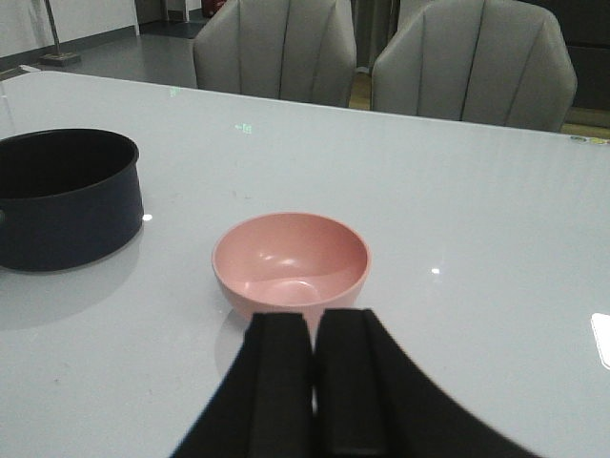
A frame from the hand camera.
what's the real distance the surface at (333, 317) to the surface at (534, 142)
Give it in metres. 0.783
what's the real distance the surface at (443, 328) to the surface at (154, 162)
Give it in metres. 0.465
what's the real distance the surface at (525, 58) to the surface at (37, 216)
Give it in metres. 1.129
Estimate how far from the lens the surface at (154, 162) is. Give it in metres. 0.679
